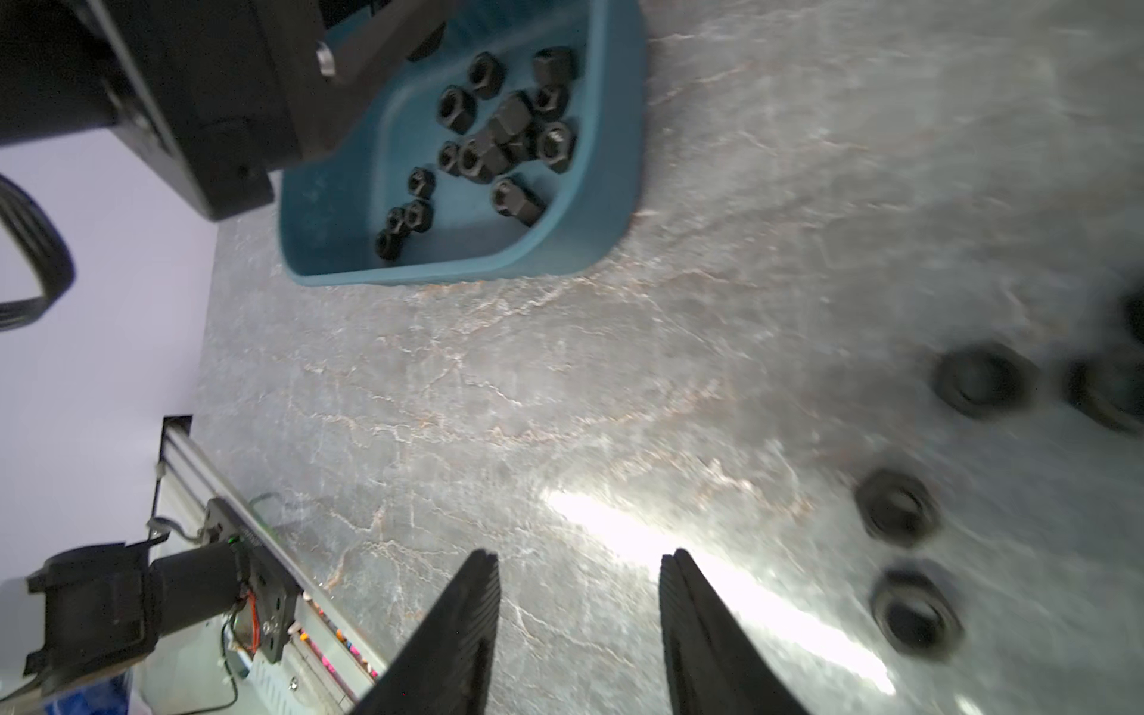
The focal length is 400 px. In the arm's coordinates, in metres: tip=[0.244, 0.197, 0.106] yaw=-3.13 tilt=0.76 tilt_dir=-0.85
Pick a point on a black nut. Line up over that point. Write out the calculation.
Black nut: pixel (983, 378)
Going straight down, the gripper lands at: (688, 492)
Error right in the image ≈ 0.094 m
Error up in the image ≈ 0.046 m
Image right, in the arm's axes = (cos(yaw), sin(yaw)) = (cos(-3.13), sin(-3.13)) = (-1.000, -0.012)
Image up, in the arm's axes = (-sin(yaw), cos(yaw)) = (0.012, -1.000)
Move = error right * image right + error up * image up = 0.094 * (-1.000, -0.012) + 0.046 * (0.012, -1.000) = (-0.093, -0.047) m
New position = tip + move = (0.244, 0.197) + (-0.093, -0.047) = (0.151, 0.150) m
Length of the move = sqrt((-0.093)^2 + (-0.047)^2) = 0.104 m
Lined up to begin with (within 0.02 m)? 0.104 >= 0.02, so no
